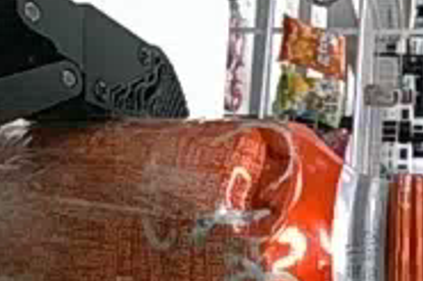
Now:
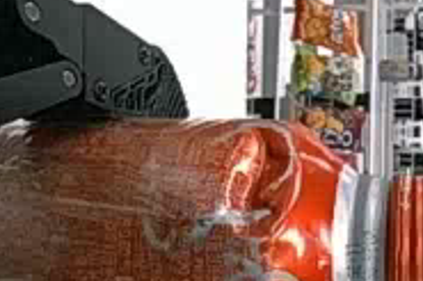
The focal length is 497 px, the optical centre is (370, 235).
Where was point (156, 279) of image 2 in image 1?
moved
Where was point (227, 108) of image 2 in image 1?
hidden
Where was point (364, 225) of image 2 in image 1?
moved
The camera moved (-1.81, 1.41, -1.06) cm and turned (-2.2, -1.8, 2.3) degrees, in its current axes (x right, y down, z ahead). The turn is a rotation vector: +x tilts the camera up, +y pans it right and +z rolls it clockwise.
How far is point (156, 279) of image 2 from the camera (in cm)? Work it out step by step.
Match in image 1: it moved, so can't triangulate
Estimated depth ≈ 11.5 cm
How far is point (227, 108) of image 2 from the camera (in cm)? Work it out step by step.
Match in image 1: hidden, so can't triangulate
Estimated depth ≈ 71.2 cm
